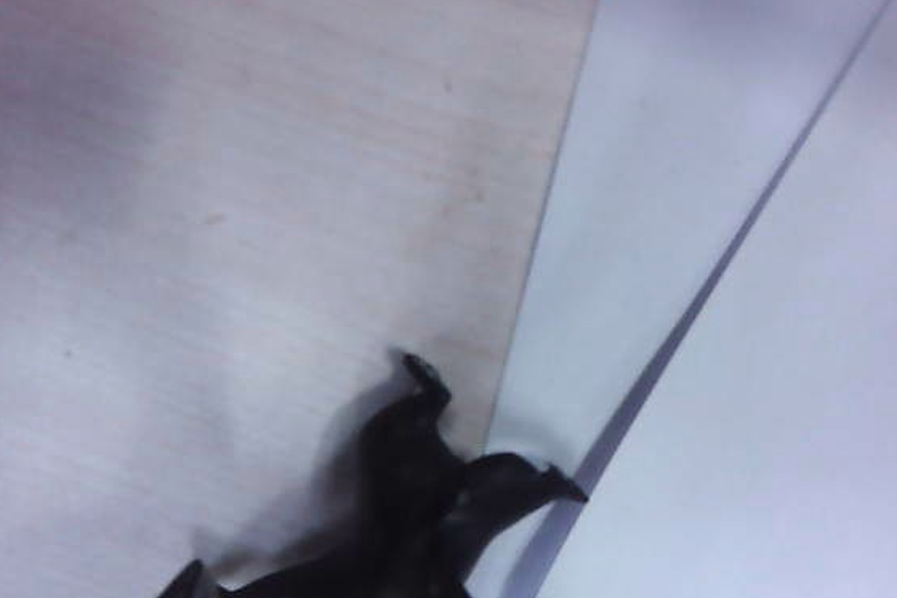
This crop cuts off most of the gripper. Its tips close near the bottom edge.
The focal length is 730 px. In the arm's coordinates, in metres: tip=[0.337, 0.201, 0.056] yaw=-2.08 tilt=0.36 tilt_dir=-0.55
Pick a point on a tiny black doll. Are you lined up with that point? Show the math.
Tiny black doll: at (404, 513)
Spot straight below the gripper: (342, 486)
Offset right in the picture: about 0.010 m
Offset up in the picture: about 0.000 m
Picture right, in the arm's axes = (cos(yaw), sin(yaw)) = (cos(-2.08), sin(-2.08)) = (-0.487, -0.873)
Picture up, in the arm's axes = (-sin(yaw), cos(yaw)) = (0.873, -0.487)
Move = offset right * picture right + offset up * picture up = 0.010 * (-0.487, -0.873) + 0.000 * (0.873, -0.487) = (-0.005, -0.009) m
Target = tip + move = (0.337, 0.201) + (-0.005, -0.009) = (0.332, 0.192) m
Length of the move = sqrt((-0.005)^2 + (-0.009)^2) = 0.010 m
Lined up (within 0.02 m)? 0.010 < 0.02, so yes
